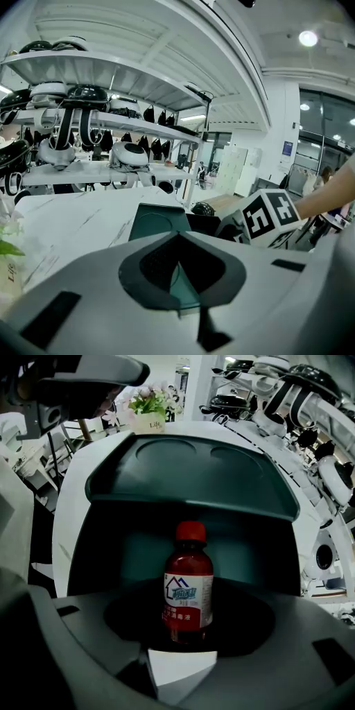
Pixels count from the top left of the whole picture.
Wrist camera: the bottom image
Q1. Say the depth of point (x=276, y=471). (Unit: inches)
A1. Estimated at 4.0 in.

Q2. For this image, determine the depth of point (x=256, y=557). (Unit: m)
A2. Its depth is about 0.127 m.

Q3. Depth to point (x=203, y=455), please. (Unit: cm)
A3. 12.1 cm, roughly.

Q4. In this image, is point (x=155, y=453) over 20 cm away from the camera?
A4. No

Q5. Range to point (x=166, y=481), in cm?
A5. Approximately 10.4 cm.

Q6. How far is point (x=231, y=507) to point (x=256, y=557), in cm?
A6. approx 9.4 cm

